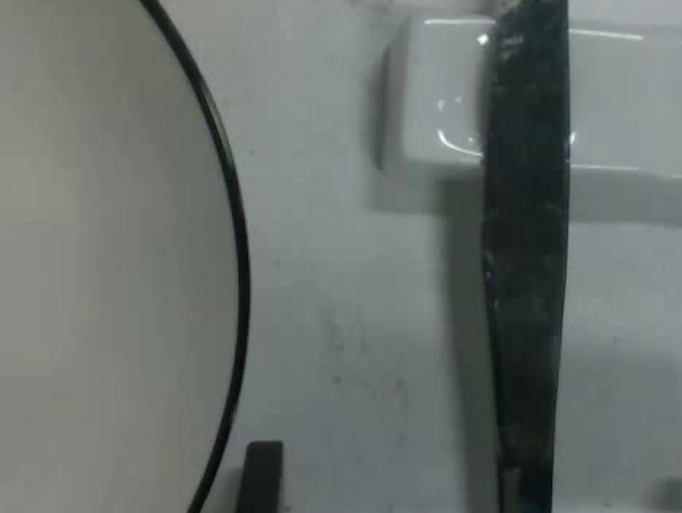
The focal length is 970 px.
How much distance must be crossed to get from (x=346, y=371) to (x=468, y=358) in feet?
0.083

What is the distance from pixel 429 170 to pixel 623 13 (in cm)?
5.7

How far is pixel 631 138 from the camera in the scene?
0.193 m

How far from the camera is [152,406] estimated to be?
189 mm

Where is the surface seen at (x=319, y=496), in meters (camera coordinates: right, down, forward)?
(-0.004, 0.049, 0.195)

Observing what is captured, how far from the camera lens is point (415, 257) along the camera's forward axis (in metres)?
0.202

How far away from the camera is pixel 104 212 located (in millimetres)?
194

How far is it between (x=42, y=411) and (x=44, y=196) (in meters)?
0.043

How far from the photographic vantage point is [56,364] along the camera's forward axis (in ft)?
0.628

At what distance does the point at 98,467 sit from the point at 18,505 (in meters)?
0.017

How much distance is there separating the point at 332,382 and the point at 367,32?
0.243 feet

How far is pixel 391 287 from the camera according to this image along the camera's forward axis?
201 millimetres

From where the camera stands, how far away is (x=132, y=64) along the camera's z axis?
190mm

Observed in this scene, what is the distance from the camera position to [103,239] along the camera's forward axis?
0.194 m

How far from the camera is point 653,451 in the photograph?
200 mm

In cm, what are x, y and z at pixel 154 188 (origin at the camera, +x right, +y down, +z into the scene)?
(-3.7, -1.3, 19.2)

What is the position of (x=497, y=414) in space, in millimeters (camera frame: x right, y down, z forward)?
(31, 32, 194)

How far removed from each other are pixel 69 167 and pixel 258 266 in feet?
0.140
